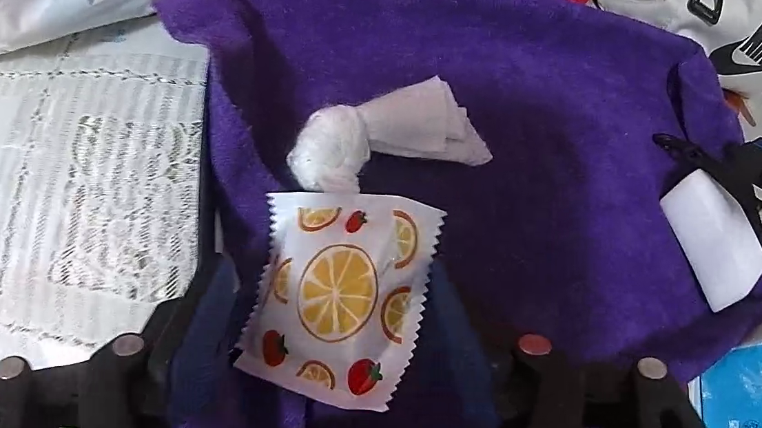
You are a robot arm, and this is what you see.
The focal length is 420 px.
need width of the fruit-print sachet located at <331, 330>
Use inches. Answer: Approx. 1.9 inches.
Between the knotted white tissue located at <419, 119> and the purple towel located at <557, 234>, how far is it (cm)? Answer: Approx. 8.5 centimetres.
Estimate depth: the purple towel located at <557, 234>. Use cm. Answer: Approx. 17.5 centimetres.
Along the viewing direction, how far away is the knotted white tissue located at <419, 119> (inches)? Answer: Approx. 7.0 inches.
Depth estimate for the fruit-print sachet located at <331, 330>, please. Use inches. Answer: Approx. 4.5 inches.
